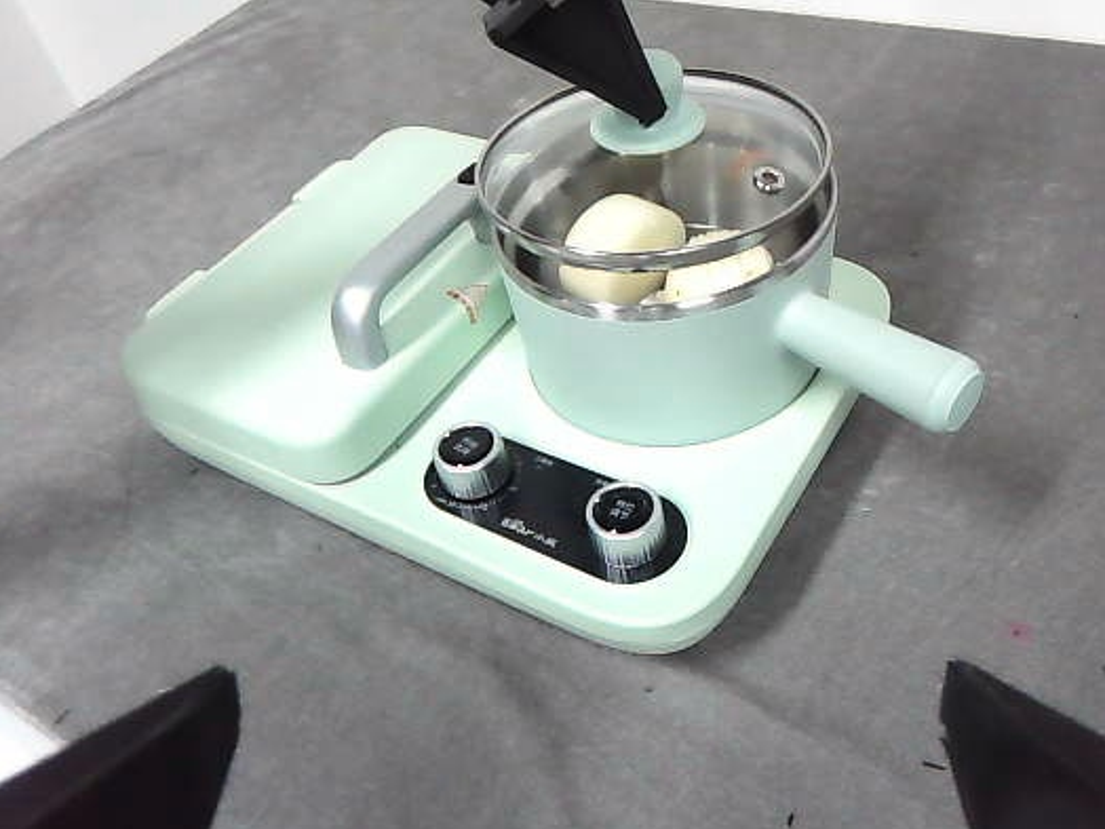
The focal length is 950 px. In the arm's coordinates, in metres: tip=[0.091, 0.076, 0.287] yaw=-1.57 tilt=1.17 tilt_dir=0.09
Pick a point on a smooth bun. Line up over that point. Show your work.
Smooth bun: pixel (618, 230)
Where the gripper would land: below the picture
Gap right in the picture ≈ -0.011 m
Gap up in the picture ≈ 0.313 m
Picture right, in the arm's axes = (cos(yaw), sin(yaw)) = (cos(-1.57), sin(-1.57)) = (0.001, -1.000)
Picture up, in the arm's axes = (-sin(yaw), cos(yaw)) = (1.000, 0.001)
Move = gap right * picture right + gap up * picture up = -0.011 * (0.001, -1.000) + 0.313 * (1.000, 0.001) = (0.313, 0.011) m
New position = tip + move = (0.091, 0.076) + (0.313, 0.011) = (0.404, 0.087) m
Length of the move = sqrt(0.313^2 + 0.011^2) = 0.313 m
Lined up to begin with (within 0.02 m)? 0.313 >= 0.02, so no
